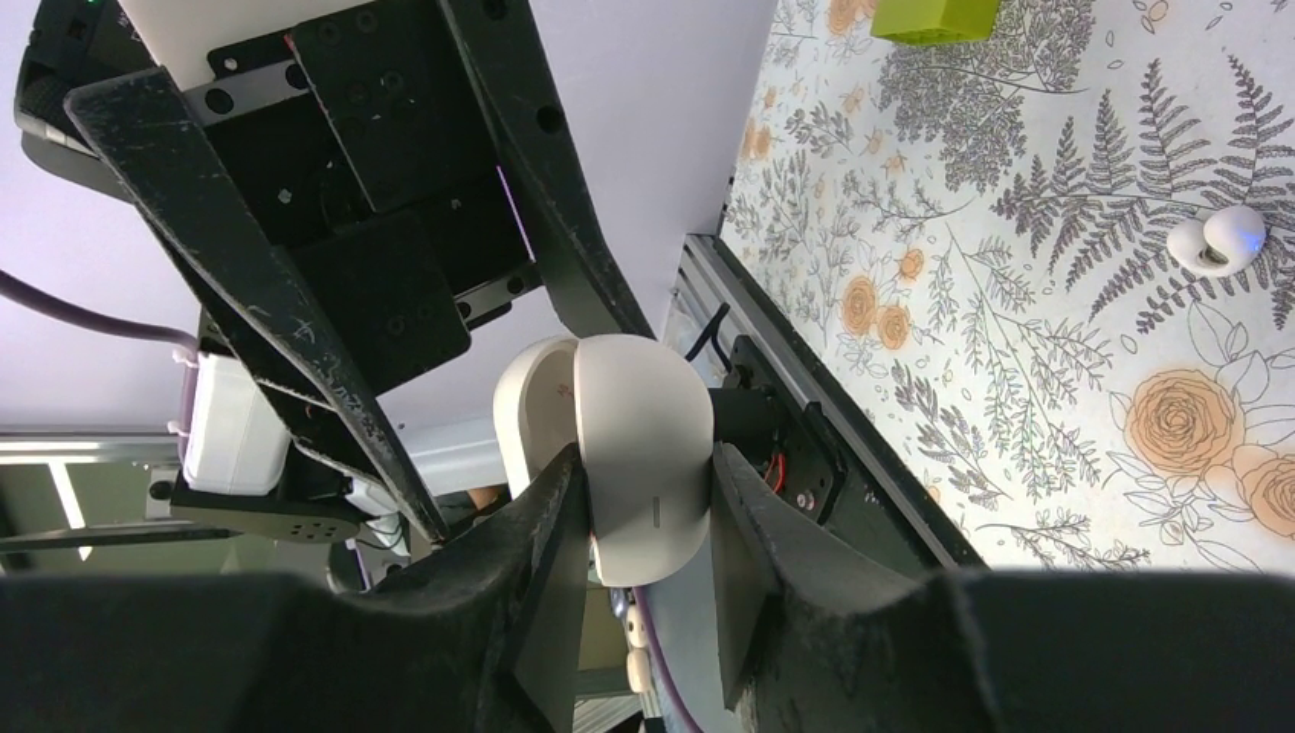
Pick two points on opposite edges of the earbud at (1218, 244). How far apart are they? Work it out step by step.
Actual span ≈ 2.1 cm
Opposite edges: (1210, 217), (1228, 276)
Apparent span = √((1228 − 1210)² + (276 − 217)²) = 62 px
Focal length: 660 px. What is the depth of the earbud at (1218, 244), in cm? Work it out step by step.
Depth = focal length × actual span ÷ apparent span = 660 × 2.1 ÷ 62 = 22.4 cm
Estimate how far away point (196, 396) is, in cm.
36.5
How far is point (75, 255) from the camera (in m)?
0.636
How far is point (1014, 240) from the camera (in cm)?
31.7
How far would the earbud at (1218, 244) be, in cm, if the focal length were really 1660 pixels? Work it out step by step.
Depth = focal length × actual span ÷ apparent span = 1660 × 2.1 ÷ 62 = 56.2 cm
